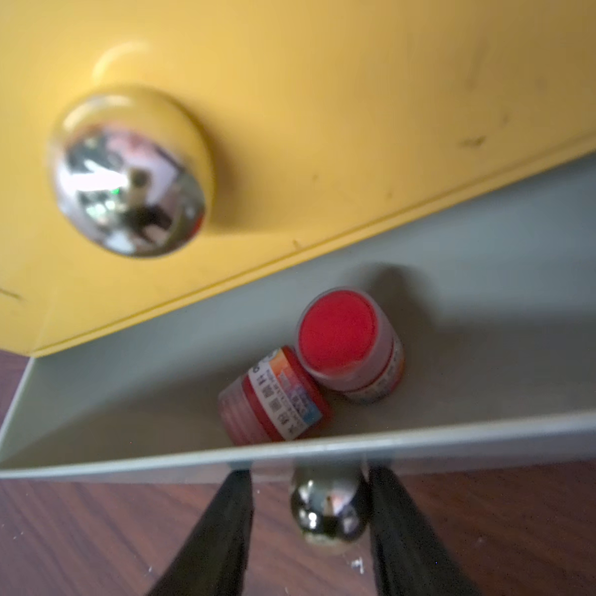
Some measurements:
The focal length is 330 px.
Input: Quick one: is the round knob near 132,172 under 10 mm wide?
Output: No.
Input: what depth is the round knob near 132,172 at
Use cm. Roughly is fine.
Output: 4 cm.
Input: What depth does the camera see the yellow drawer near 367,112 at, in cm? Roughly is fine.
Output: 5 cm.
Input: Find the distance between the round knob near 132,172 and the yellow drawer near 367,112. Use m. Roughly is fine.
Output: 0.03 m.
